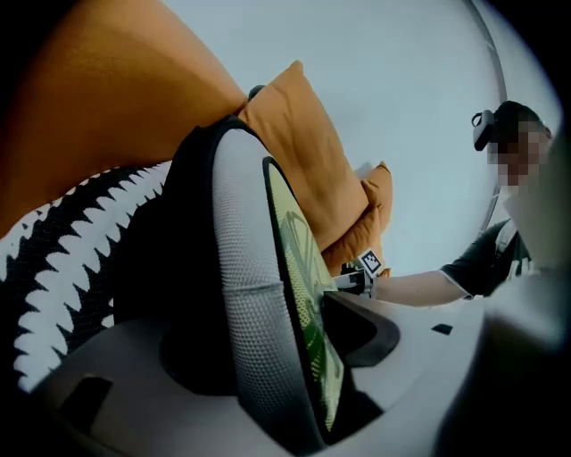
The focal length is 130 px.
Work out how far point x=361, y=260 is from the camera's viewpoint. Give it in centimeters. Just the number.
34.6
